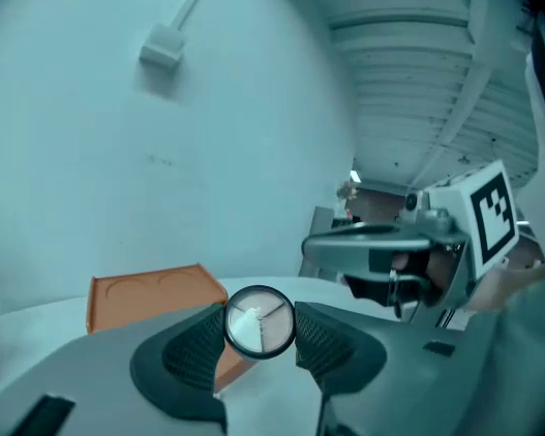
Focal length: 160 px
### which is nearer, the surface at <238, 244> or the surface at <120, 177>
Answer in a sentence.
The closer one is the surface at <120, 177>.

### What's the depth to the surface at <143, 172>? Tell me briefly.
Roughly 26.7 cm from the viewpoint.

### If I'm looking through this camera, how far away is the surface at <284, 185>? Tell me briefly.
70.7 cm.

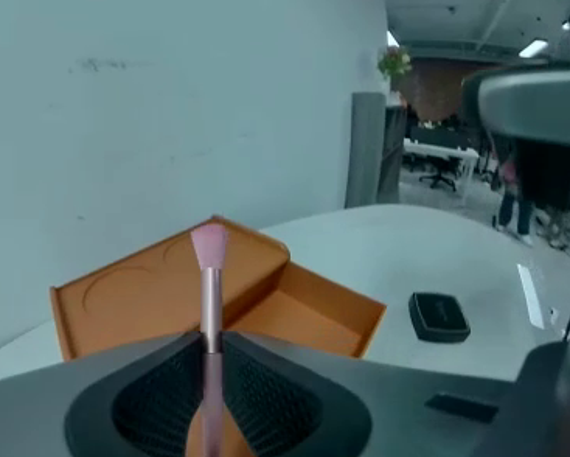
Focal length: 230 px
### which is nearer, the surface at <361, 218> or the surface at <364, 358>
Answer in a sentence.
The closer one is the surface at <364, 358>.

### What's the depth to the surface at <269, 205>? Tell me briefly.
Roughly 58.6 cm from the viewpoint.

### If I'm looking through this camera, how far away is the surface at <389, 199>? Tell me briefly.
148.7 cm.

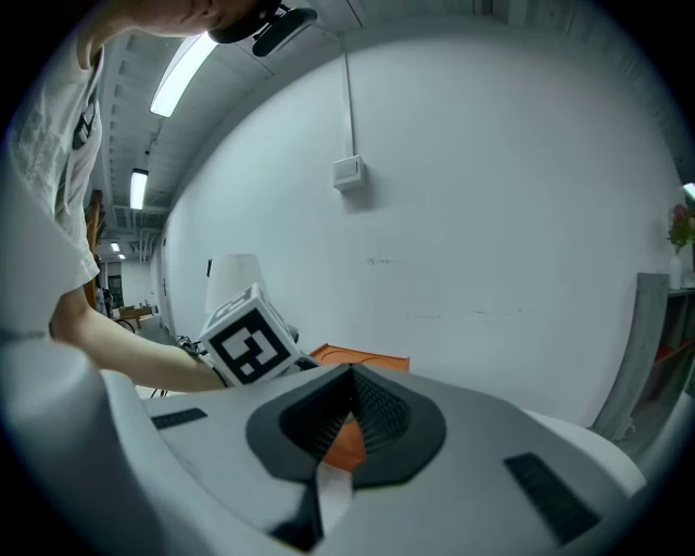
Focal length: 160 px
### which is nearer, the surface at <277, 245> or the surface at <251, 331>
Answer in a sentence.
The closer one is the surface at <251, 331>.

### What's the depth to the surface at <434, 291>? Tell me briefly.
Roughly 38.1 cm from the viewpoint.

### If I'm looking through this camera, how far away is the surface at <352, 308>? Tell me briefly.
47.7 cm.

